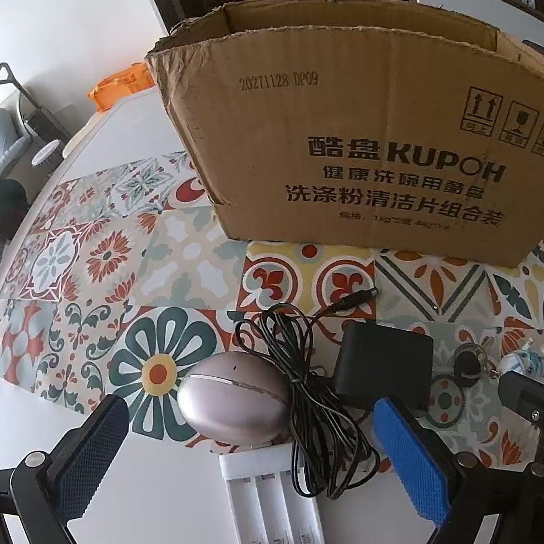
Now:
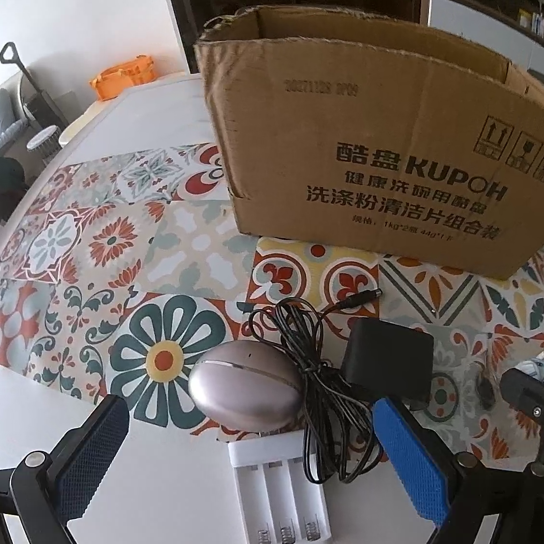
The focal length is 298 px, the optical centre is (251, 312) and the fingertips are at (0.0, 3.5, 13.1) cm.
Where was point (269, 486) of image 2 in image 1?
[262, 498]
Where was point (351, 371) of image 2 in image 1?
[342, 379]
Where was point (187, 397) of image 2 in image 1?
[180, 411]
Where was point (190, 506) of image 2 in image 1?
[187, 516]
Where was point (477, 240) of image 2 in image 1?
[478, 226]
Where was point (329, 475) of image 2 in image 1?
[321, 488]
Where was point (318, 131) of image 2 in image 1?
[285, 127]
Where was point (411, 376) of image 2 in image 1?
[408, 381]
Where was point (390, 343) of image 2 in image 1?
[383, 347]
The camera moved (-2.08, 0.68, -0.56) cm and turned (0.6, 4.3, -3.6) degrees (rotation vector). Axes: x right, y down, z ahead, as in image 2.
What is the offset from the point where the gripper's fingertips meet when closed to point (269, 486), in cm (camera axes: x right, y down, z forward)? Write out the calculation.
Match in image 1: (262, 498)
Lens distortion: large, but it has little effect on this depth
Without the rotation = (262, 498) rotated by (-0.6, -4.3, 3.6) degrees = (228, 502)
Parallax in x = 228 − 269 = -41 px
Pixels from centre = 228 − 251 = -23 px
Depth = (focal length × move right − pixels from centre × move ahead) ÷ parallax = (298 × (-2.08) − (-23) × (-0.56)) ÷ (-41) = (-619.84 − 12.88) ÷ (-41) = -632.72 ÷ (-41) = 15.4 cm
Right of the camera ≈ 1.1 cm
Down from the camera ≈ 10.2 cm
From the fingertips = (right, down, depth) − fingertips = (1.1, 10.2, 15.4) − (0.0, 3.5, 13.1) = (1.1, 6.7, 2.3) cm
Is that point where the fingertips would close? no
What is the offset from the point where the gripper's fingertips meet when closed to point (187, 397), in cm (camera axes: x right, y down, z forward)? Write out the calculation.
Match in image 1: (180, 411)
Lens distortion: small
Without the rotation = (180, 411) rotated by (-0.6, -4.3, 3.6) degrees = (149, 411)
Parallax in x = 149 − 187 = -38 px
Pixels from centre = 149 − 251 = -102 px
Depth = (focal length × move right − pixels from centre × move ahead) ÷ parallax = (298 × (-2.08) − (-102) × (-0.56)) ÷ (-38) = (-619.84 − 57.12) ÷ (-38) = -676.96 ÷ (-38) = 17.8 cm
Right of the camera ≈ -4.0 cm
Down from the camera ≈ 5.3 cm
From the fingertips = (right, down, depth) − fingertips = (-4.0, 5.3, 17.8) − (0.0, 3.5, 13.1) = (-4.0, 1.8, 4.7) cm
Is that point where the fingertips would close? no
